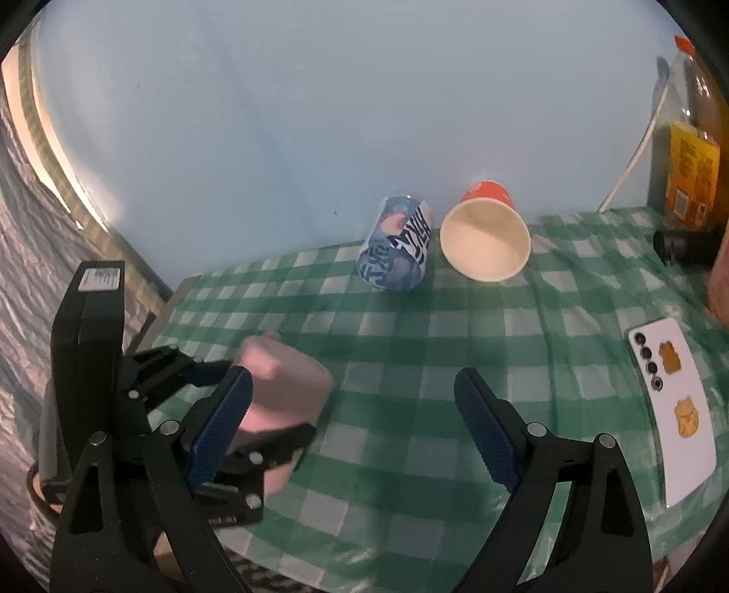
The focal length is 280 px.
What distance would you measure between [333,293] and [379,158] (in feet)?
0.568

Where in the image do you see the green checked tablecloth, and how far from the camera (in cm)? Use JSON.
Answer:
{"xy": [410, 328], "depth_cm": 25.7}

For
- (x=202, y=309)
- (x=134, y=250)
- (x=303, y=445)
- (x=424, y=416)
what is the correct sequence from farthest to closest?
1. (x=134, y=250)
2. (x=202, y=309)
3. (x=424, y=416)
4. (x=303, y=445)

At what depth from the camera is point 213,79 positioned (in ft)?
0.806

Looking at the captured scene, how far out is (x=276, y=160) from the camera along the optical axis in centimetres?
33.1

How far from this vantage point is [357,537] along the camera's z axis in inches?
5.56

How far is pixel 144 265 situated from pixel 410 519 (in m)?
0.760

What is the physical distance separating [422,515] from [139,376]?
21.2 centimetres

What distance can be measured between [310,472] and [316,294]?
0.688 ft

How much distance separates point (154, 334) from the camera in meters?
0.436

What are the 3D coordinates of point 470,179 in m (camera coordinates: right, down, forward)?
(0.141, -0.140, 0.296)

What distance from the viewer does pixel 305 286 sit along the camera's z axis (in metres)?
0.363

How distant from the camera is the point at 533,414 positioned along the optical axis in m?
0.158

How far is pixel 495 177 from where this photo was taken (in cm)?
28.3

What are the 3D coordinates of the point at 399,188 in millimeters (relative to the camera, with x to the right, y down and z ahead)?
(57, -135, 328)

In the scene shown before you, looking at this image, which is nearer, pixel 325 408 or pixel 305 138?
pixel 325 408

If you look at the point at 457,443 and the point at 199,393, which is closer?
the point at 457,443

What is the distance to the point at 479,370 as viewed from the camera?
7.94 inches
